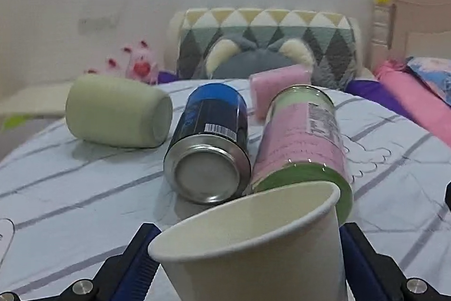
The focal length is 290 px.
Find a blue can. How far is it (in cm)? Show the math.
Location: (209, 142)
Endpoints: (167, 148), (247, 142)
Size in pixels = sqrt((247 - 167)^2 + (148 - 142)^2) = 80 px
Actual size: about 5.7 cm
Distance = focal length * actual size / size in pixels = 290 * 5.7 / 80 = 20.7 cm
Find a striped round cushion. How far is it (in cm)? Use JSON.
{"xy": [64, 199], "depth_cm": 21.5}
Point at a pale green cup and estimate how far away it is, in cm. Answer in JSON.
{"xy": [119, 119], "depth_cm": 26.6}
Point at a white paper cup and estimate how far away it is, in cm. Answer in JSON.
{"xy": [268, 295], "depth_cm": 7.3}
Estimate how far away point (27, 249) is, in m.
0.16
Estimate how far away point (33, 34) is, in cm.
123.5
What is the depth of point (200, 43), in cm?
102.0
